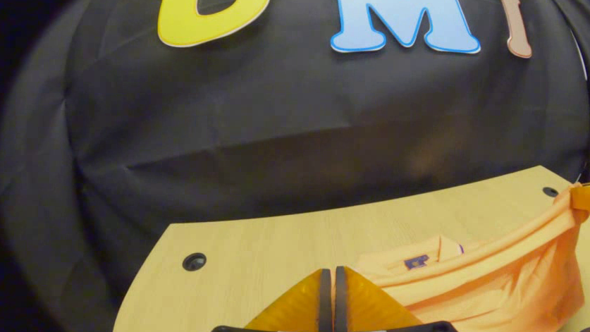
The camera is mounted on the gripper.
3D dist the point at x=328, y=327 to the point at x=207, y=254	0.410m
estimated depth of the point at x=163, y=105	0.456m
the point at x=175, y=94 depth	0.445m
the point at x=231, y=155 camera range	0.482m
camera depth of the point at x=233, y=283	0.326m
